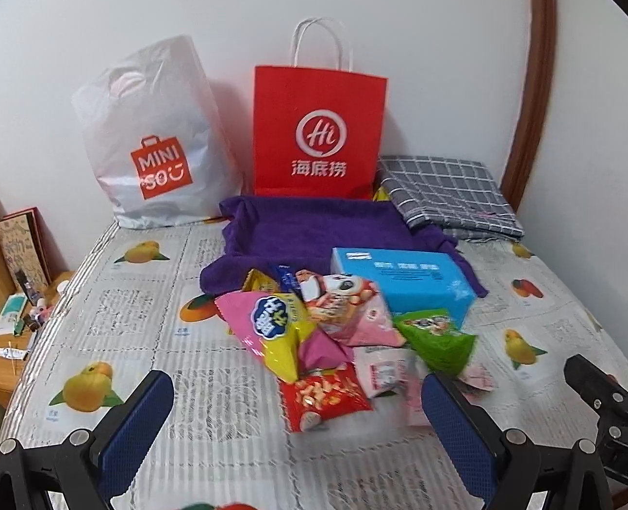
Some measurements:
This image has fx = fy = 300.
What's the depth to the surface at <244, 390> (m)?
Somewhere near 0.24 m.
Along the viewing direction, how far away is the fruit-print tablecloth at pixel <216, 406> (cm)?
Around 22 cm.
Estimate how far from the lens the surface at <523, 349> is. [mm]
It's about 299 mm away.
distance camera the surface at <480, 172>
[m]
The camera is 0.66 m from the surface at <480, 172>.
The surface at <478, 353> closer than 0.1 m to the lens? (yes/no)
No.
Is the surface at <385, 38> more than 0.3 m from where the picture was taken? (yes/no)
Yes.
